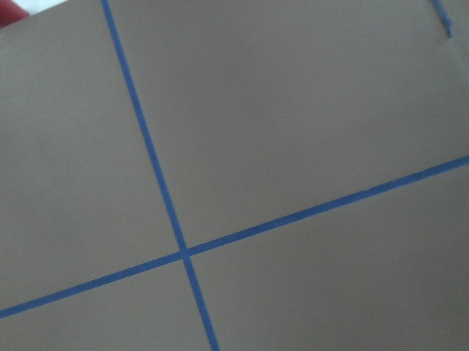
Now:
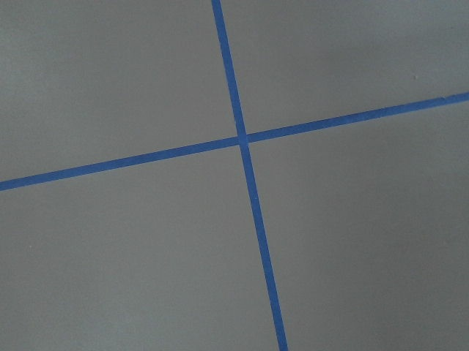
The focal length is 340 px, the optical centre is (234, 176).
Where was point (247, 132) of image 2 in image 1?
[187, 247]
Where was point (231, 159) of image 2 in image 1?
[176, 272]
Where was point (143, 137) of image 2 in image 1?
[100, 262]
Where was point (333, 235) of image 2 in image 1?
[280, 337]
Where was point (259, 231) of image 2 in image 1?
[209, 339]
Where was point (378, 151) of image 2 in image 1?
[310, 249]
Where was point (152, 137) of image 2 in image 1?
[107, 261]
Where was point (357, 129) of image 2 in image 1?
[287, 231]
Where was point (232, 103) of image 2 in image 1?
[172, 222]
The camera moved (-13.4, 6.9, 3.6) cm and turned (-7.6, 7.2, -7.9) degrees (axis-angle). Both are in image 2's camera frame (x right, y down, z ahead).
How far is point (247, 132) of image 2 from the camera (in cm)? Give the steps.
In image 1: (187, 247)
Lens distortion: small
With the camera's turn undone = (187, 247) rotated by (7.6, -7.2, 7.9) degrees = (137, 192)
Shift in x = 137 - 247 = -110 px
Pixels from centre = 137 - 234 = -97 px
Depth = (focal length · move right - pixels from centre · move ahead) / shift = (340 · (-13.4) - (-97) · 3.6) / (-110) = (-4556 - (-349.2)) / (-110) = -4206.8 / (-110) = 38.2 cm
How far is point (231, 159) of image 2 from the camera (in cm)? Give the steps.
In image 1: (176, 272)
Lens distortion: small
With the camera's turn undone = (176, 272) rotated by (7.6, -7.2, 7.9) degrees = (123, 215)
Shift in x = 123 - 231 = -108 px
Pixels from centre = 123 - 234 = -111 px
Depth = (focal length · move right - pixels from centre · move ahead) / shift = (340 · (-13.4) - (-111) · 3.6) / (-108) = (-4556 - (-399.6)) / (-108) = -4156.4 / (-108) = 38.5 cm
